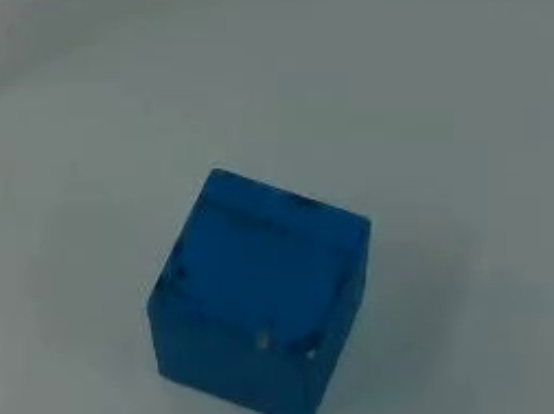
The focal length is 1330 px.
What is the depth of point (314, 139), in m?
0.454
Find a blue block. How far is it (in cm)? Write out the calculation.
Position in the image: (259, 292)
Edge pixels: (220, 396), (294, 192)
Apparent span = √((294 − 220)² + (396 − 192)²) = 217 px
True span ≈ 6.6 cm
Depth = focal length × true span / apparent span = 1330 × 6.6 / 217 = 40.5 cm
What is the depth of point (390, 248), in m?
0.436
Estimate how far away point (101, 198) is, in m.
0.443
